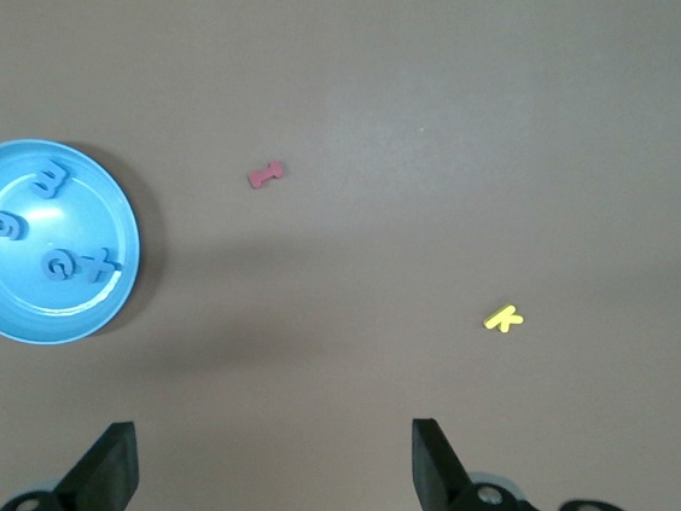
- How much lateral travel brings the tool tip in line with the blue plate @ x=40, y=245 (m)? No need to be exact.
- left by 0.25m
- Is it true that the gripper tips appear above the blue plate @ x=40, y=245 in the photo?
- no
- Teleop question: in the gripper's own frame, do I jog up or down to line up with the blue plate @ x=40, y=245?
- up
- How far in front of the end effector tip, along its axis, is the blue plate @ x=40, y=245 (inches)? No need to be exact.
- 12in
